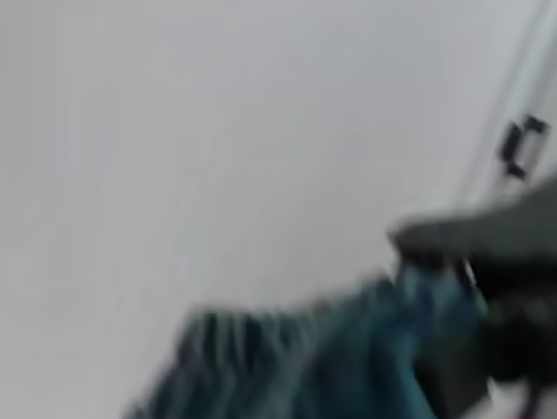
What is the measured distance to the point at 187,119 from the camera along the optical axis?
0.637m

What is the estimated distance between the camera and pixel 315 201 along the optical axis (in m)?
0.839

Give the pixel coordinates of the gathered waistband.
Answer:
(291, 345)

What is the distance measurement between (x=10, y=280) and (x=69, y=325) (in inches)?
2.88

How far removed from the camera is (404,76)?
0.887 metres

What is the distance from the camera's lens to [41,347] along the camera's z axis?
2.001 feet

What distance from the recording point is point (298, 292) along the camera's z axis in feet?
2.907

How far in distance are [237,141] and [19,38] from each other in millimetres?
230

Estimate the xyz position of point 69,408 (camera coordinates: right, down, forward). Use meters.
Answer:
(-0.125, 0.119, 0.664)

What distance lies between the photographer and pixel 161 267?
684 millimetres

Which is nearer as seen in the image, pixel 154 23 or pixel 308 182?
pixel 154 23

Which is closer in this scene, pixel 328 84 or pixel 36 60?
pixel 36 60

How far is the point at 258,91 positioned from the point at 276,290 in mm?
201

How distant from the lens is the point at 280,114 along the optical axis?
2.407 ft

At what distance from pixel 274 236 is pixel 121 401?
0.556 feet

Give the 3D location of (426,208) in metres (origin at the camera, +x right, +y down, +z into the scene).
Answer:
(0.137, -0.001, 1.066)

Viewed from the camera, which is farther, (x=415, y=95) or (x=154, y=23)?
(x=415, y=95)

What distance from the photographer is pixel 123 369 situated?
69.8 cm
